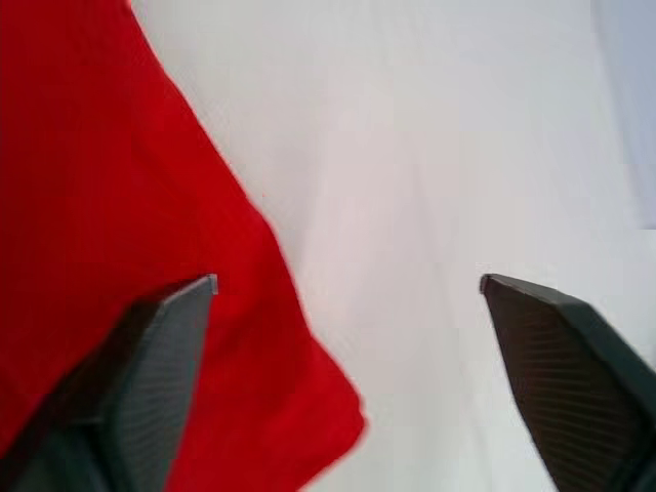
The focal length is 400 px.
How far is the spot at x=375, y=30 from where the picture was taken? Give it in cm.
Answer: 18.6 centimeters
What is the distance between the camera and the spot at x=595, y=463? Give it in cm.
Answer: 6.4 centimeters
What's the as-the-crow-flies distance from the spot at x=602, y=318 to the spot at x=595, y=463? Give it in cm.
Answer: 2.3 centimeters
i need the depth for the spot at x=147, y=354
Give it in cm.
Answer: 6.4 centimeters
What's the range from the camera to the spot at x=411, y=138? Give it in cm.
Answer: 19.7 centimeters
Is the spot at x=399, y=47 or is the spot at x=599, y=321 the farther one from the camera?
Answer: the spot at x=399, y=47
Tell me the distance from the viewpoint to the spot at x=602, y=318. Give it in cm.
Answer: 6.9 centimeters
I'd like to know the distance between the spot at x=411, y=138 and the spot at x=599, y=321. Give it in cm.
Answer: 14.5 centimeters
